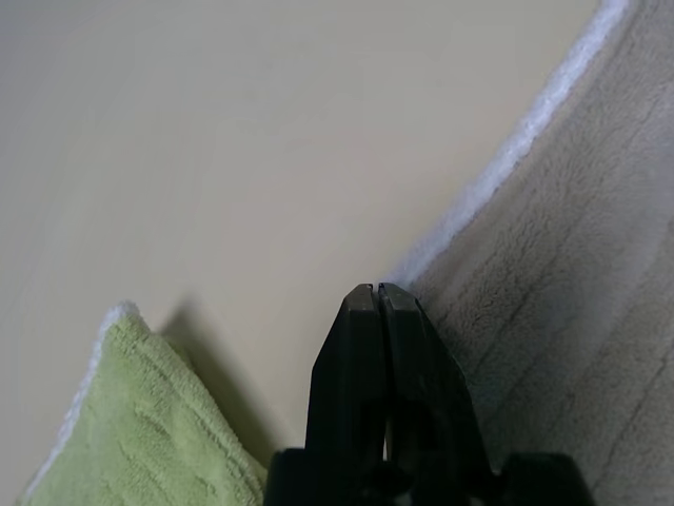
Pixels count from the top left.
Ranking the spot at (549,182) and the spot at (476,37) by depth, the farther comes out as the spot at (476,37).
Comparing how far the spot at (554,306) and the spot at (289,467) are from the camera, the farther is the spot at (554,306).
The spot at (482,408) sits 119 mm from the camera.
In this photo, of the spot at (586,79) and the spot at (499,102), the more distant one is the spot at (499,102).
